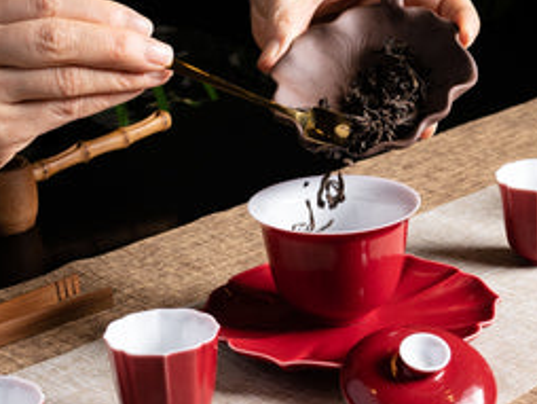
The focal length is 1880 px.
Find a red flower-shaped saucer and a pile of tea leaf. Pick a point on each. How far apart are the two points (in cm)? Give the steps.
Red flower-shaped saucer: pixel (335, 343), depth ≈ 98.6 cm
Pile of tea leaf: pixel (383, 98), depth ≈ 108.0 cm
Offset in the image plane ≈ 13.9 cm
Depth offset = 108.0 - 98.6 = 9.4 cm
Straight-line distance = √(offset in the image plane² + depth offset²) = √(13.9² + 9.4²) = 16.8 cm
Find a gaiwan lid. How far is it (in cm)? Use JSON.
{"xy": [419, 383], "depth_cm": 91.9}
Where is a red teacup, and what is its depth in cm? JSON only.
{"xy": [335, 242], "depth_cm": 96.5}
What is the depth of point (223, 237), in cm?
114.7
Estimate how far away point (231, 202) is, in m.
1.209
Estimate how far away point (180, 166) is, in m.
1.272
